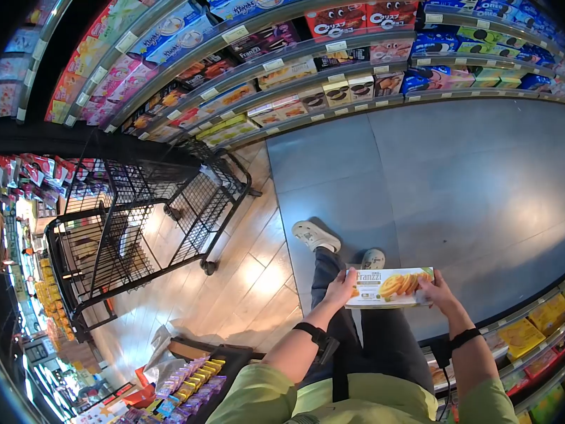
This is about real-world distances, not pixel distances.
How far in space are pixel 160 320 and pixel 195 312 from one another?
68.5cm

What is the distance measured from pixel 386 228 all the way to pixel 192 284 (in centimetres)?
147.3

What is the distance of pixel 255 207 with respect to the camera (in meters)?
1.341

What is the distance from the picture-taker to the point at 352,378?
0.326 metres

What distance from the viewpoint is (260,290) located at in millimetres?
1391

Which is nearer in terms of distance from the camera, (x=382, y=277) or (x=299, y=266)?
(x=382, y=277)

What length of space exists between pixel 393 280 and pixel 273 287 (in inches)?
39.15

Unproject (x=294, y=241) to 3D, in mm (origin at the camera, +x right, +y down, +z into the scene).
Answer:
(69, 169, 1248)

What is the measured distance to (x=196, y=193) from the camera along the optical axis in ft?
3.791

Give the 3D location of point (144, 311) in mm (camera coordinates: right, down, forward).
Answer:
(-1651, 1161, 2005)

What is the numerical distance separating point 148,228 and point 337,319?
195.4 centimetres

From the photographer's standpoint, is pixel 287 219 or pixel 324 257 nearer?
pixel 324 257

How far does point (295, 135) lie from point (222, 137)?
1.369ft

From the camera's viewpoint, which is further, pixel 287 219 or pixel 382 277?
pixel 287 219

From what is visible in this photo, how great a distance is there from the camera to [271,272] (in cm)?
134.3

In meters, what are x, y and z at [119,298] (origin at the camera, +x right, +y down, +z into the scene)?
(-2.362, 1.220, 2.273)

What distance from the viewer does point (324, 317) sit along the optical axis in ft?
1.394

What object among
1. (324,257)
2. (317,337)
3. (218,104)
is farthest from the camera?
(324,257)

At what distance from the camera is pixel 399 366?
35.2cm

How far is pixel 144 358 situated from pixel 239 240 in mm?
2692

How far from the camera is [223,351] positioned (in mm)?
1329

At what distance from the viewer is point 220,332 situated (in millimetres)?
1569

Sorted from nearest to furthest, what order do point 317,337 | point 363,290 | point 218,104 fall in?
point 317,337, point 363,290, point 218,104
